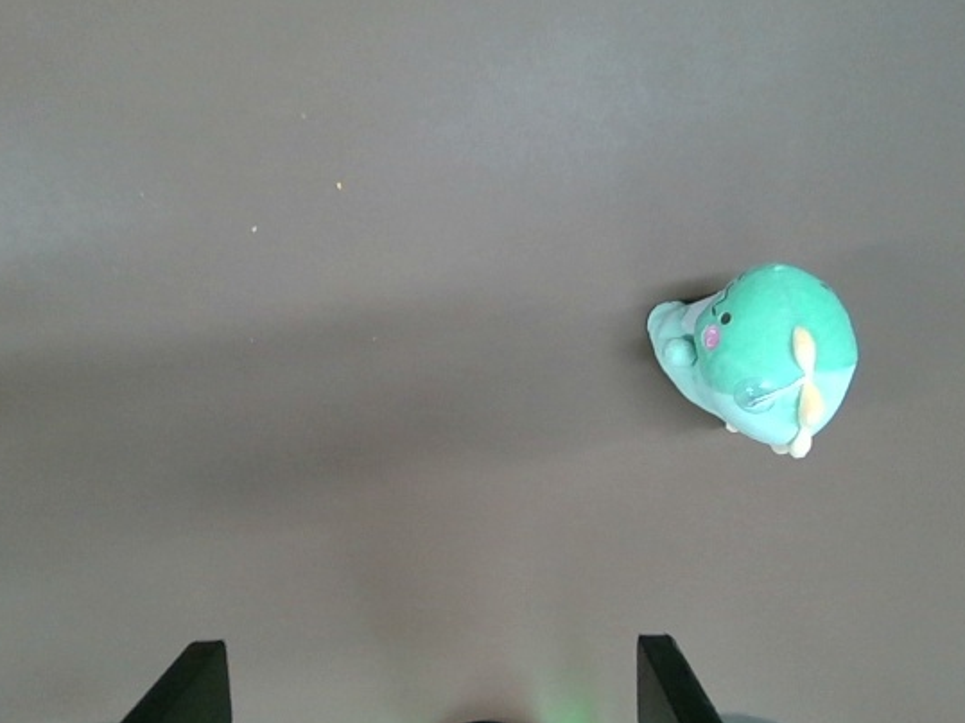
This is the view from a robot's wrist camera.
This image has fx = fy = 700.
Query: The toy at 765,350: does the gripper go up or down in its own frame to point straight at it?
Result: up
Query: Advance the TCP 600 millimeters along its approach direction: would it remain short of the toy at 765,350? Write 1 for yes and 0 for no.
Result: 0
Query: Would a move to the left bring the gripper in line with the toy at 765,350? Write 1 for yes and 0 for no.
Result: 0
